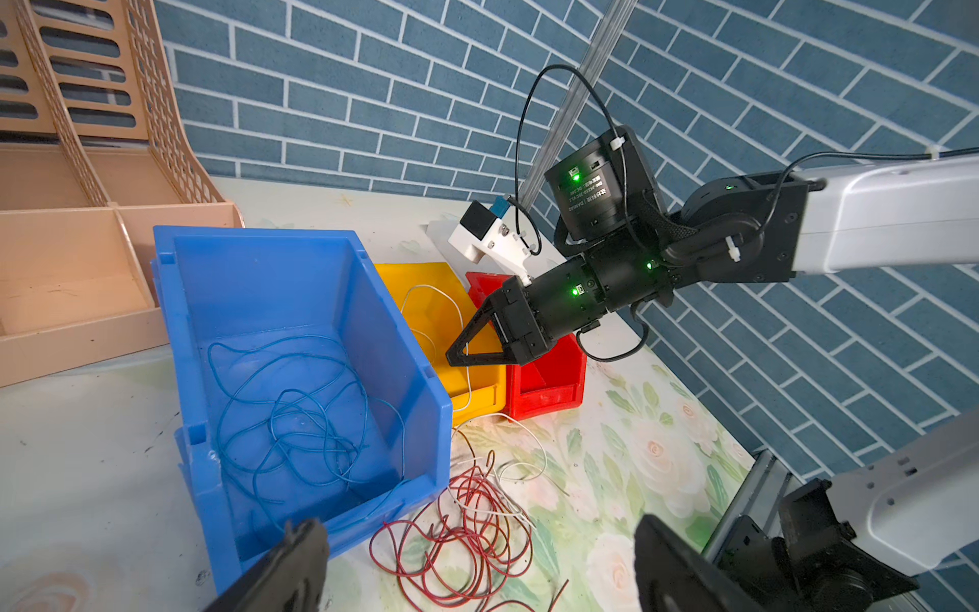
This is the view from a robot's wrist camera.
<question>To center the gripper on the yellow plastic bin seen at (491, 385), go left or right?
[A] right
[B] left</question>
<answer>A</answer>
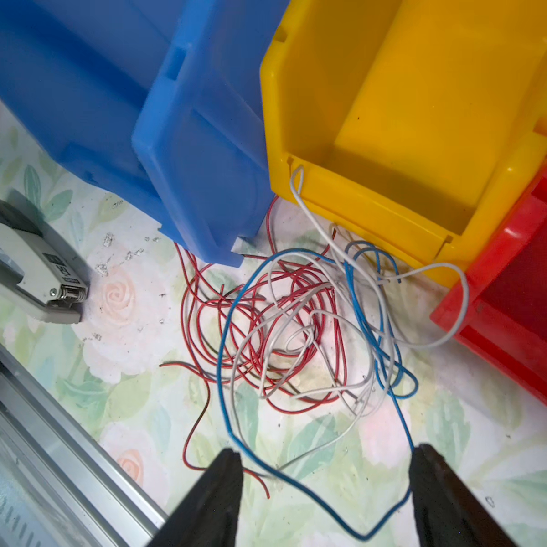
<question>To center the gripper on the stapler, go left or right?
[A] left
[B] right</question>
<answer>A</answer>
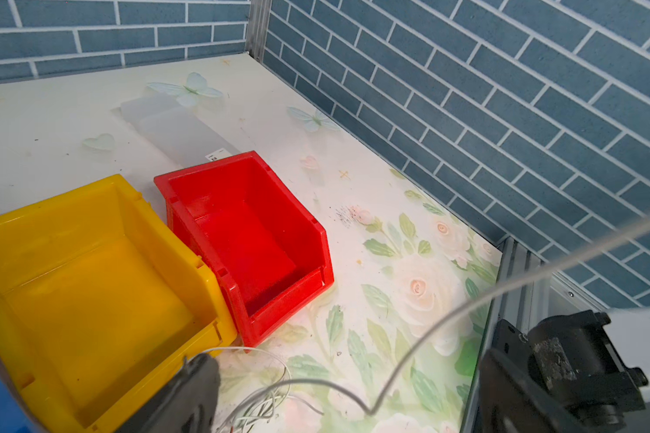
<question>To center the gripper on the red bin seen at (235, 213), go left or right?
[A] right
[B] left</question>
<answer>B</answer>
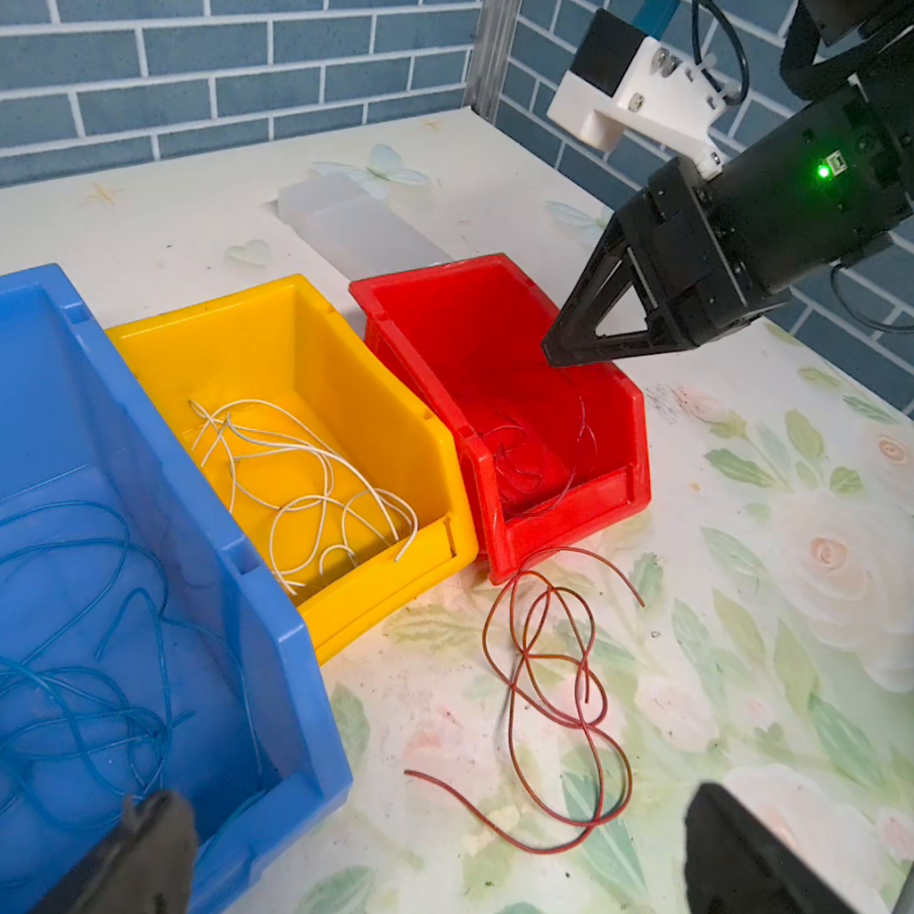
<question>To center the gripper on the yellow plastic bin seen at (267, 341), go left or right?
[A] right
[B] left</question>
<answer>B</answer>
